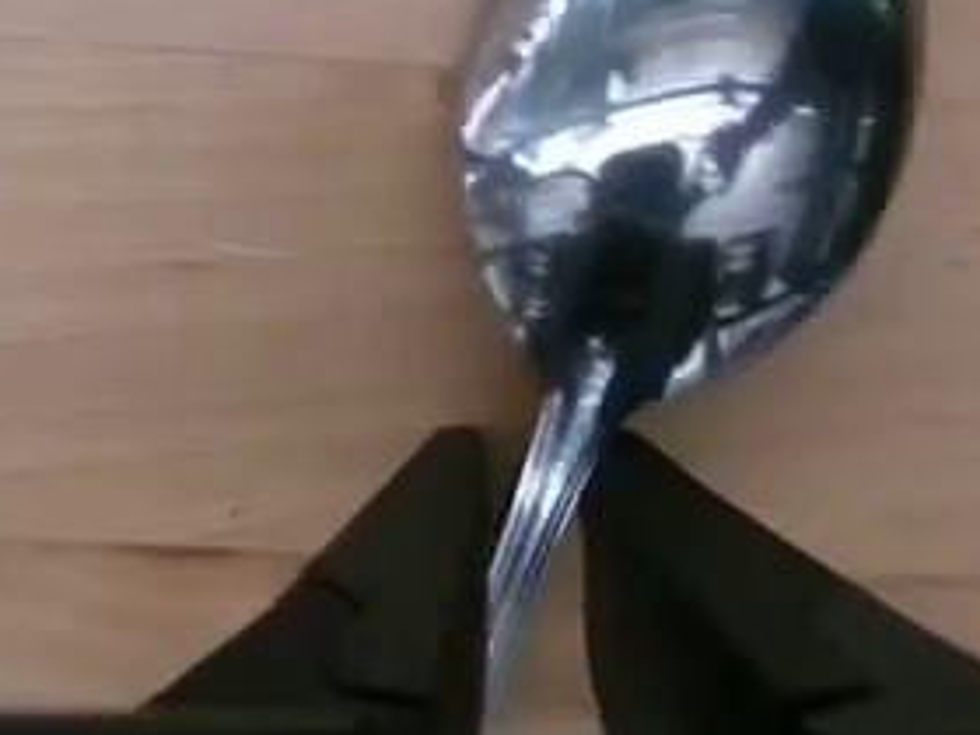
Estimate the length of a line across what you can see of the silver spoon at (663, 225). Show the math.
Actual span ≈ 3.4 cm
Edges: (467, 225), (876, 225)
Span in the image = 876 − 467 = 409 px
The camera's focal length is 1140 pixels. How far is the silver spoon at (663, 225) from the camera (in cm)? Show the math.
Distance = focal length × actual span ÷ span in the image = 1140 × 3.4 ÷ 409 = 9.5 cm
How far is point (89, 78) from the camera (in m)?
0.102
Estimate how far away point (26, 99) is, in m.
0.102
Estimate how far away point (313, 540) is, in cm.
10.6
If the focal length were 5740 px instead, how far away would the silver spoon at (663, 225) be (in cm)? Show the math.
Distance = focal length × actual span ÷ span in the image = 5740 × 3.4 ÷ 409 = 47.7 cm
